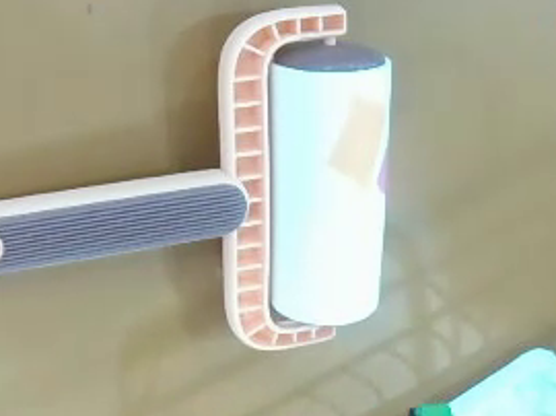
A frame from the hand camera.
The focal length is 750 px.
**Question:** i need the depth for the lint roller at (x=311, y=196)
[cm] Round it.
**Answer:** 27

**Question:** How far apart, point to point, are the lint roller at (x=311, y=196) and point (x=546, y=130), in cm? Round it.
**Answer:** 17

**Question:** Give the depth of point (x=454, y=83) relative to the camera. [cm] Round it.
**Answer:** 34

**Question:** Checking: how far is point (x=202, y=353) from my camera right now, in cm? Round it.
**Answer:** 32

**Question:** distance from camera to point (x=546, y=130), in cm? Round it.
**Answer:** 38

